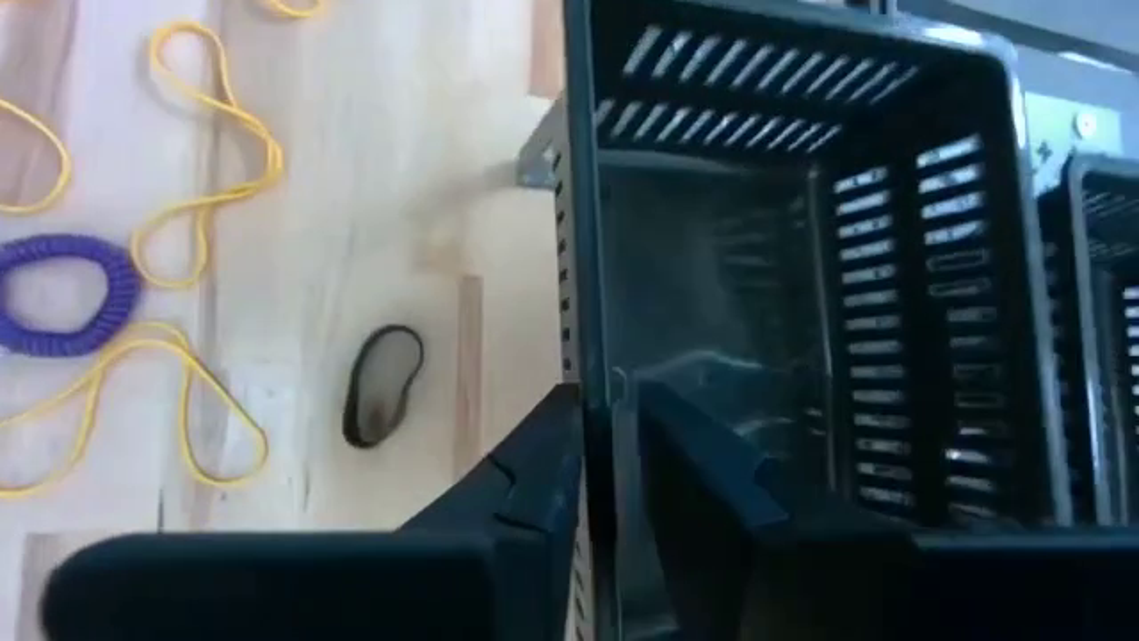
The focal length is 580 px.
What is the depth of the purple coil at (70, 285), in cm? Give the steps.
Physical size ≈ 4.9 cm
Opposite edges: (70, 235), (70, 357)
Size in pixels = 357 - 235 = 122 px
Distance = focal length * physical size / size in pixels = 580 * 4.9 / 122 = 23.3 cm
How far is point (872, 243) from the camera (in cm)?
20.1
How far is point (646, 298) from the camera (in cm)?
18.9
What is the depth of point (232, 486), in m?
0.251
